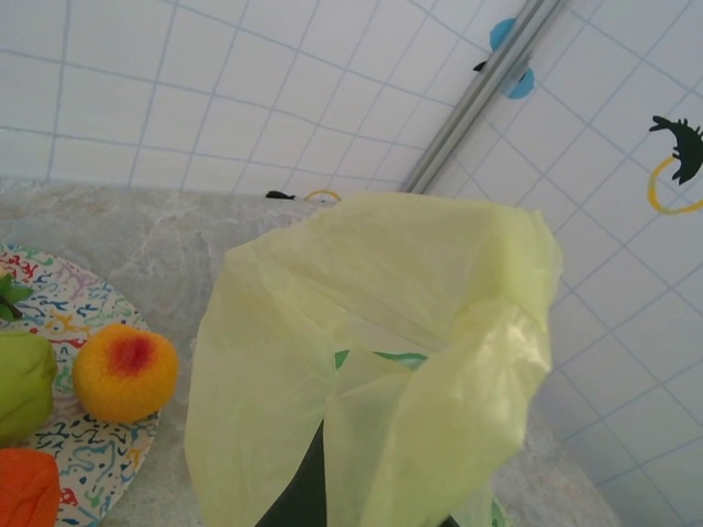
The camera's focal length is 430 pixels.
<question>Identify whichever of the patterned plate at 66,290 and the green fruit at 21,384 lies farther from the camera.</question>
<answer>The patterned plate.</answer>
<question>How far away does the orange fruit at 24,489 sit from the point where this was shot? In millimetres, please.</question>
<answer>Approximately 206 millimetres.</answer>
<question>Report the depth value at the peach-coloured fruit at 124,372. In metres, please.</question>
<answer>Approximately 0.267 metres.</answer>
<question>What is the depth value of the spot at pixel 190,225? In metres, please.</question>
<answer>Approximately 0.479 metres.</answer>
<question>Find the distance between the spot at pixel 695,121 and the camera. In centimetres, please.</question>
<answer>Approximately 47.7 centimetres.</answer>
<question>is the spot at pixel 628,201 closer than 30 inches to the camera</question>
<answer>Yes.</answer>
